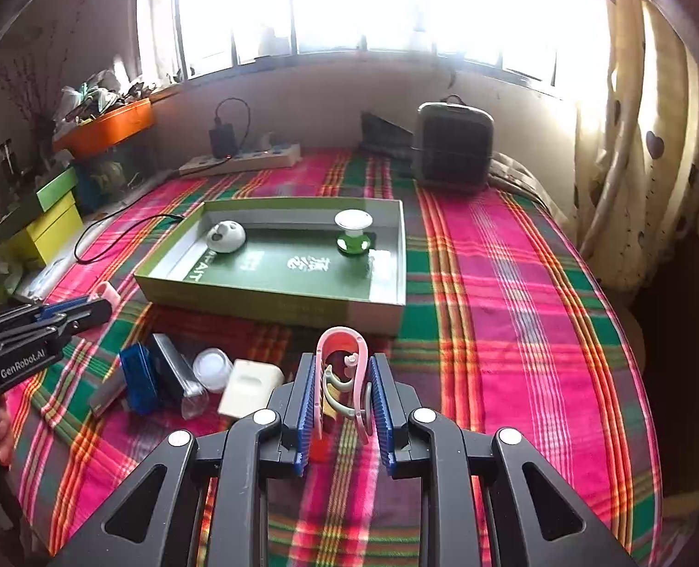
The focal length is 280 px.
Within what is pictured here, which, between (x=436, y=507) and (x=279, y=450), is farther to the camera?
(x=279, y=450)

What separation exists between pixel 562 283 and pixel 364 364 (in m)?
0.264

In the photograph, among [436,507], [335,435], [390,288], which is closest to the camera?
[436,507]

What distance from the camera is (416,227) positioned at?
0.316 meters

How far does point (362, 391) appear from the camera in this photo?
0.110m

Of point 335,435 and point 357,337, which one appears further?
point 335,435

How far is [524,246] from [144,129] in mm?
801

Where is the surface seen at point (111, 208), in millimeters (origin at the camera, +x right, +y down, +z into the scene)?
(-527, -173, 448)

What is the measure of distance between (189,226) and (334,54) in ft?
1.424

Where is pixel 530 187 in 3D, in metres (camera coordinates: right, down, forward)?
(0.318, -0.170, 0.404)

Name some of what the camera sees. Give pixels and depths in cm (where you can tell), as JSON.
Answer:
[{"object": "bed", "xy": [503, 282], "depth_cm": 24.8}, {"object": "barred window", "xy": [342, 19]}]

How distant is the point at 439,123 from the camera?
1.080 ft

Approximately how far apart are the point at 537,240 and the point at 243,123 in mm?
599

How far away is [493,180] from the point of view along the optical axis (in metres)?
0.419

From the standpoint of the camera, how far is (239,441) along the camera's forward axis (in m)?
0.064

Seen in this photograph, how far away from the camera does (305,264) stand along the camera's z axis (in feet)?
0.875

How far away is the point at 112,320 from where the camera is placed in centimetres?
21.8

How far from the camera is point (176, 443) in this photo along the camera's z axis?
0.193 ft
